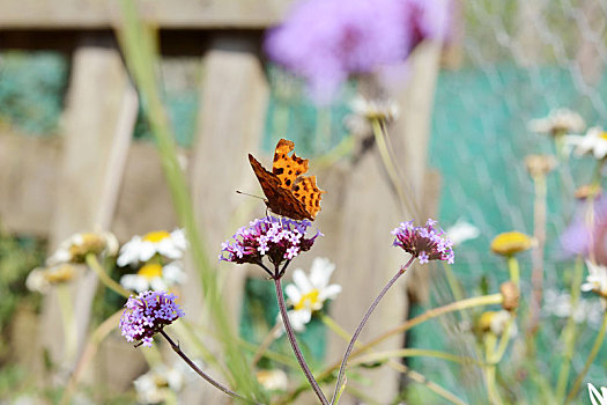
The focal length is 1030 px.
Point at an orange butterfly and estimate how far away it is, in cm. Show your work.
Position in the image: (288, 184)
Opposite edges: (274, 152), (312, 220)
Size in the image = sqrt((312 - 274)**2 + (220 - 152)**2) = 78 px
Real size ~ 3.0 cm
Distance from the camera = focal length * real size / size in the image = 1030 * 3.0 / 78 = 39.6 cm
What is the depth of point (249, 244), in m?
0.369
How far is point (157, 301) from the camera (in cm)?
36.5
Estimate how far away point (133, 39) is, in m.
0.290
